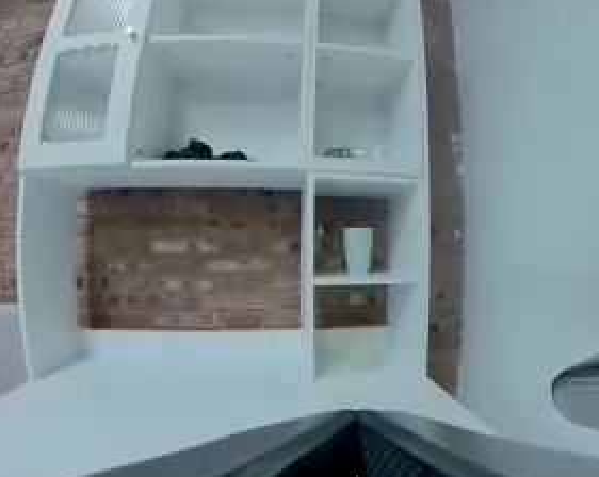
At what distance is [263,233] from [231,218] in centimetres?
11.0

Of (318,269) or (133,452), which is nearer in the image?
(133,452)

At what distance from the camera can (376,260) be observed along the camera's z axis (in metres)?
1.037

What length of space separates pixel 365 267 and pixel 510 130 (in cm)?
63.5

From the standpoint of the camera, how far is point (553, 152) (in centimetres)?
68.0

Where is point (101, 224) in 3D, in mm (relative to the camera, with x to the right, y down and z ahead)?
(-641, -50, 996)

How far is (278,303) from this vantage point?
1.027 m

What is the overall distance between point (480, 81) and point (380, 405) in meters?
1.103

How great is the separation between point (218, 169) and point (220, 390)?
506 mm

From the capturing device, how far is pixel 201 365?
86.0cm

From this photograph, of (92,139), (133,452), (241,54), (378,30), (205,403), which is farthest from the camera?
(378,30)

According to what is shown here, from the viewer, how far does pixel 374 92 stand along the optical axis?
0.963 m

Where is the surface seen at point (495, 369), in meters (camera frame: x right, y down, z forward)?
(0.637, 0.437, 0.879)

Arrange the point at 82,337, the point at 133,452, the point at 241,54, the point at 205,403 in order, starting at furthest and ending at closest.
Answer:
the point at 82,337 → the point at 241,54 → the point at 205,403 → the point at 133,452

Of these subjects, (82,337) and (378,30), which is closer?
(82,337)

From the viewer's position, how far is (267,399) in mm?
650

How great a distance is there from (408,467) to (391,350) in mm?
917

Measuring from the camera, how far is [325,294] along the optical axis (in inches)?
40.77

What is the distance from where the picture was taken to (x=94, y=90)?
2.311 feet

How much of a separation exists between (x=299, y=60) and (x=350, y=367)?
83.3 cm

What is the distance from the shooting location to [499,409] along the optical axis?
0.834m

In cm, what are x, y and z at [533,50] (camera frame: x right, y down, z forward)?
(66.0, -58.0, 71.9)

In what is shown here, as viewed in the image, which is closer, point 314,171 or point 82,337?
point 314,171
